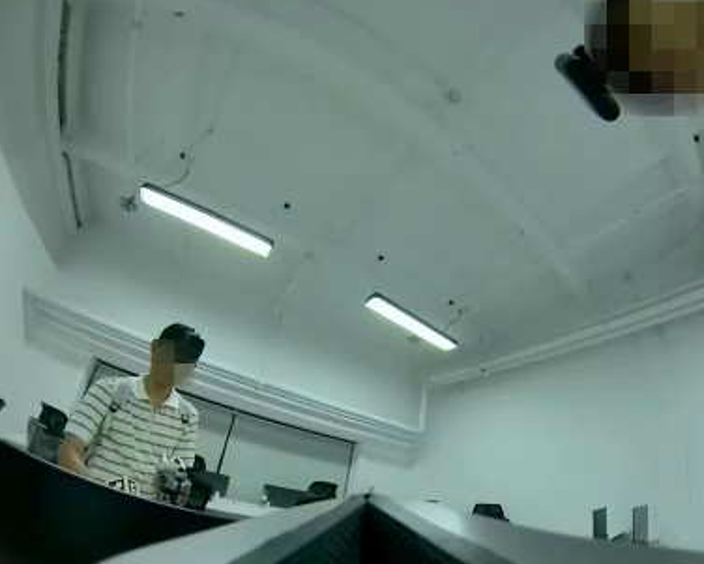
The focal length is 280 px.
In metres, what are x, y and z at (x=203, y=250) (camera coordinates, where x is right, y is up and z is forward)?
(-1.805, 0.446, 3.327)

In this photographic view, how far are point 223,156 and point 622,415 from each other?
182.49 inches

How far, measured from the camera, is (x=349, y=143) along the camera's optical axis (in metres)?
2.31

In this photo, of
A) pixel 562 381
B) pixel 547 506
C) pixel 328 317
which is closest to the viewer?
pixel 547 506

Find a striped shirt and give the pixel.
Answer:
(145,420)

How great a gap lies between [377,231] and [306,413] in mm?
2297

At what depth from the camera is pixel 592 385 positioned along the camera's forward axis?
2.40 meters

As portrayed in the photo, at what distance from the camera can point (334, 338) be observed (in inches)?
154.28

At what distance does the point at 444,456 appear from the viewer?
3391 mm

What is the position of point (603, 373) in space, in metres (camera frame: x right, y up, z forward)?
(2.795, -0.851, 2.368)

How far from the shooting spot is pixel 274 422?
3311 millimetres

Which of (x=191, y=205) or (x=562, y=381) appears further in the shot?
(x=562, y=381)

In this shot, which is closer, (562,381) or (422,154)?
(422,154)

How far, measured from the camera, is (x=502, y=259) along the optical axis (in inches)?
110.84

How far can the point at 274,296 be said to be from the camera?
3799 millimetres

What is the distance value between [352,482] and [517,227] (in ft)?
12.32

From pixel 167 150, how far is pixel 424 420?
4.54 metres

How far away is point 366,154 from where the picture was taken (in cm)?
235.6
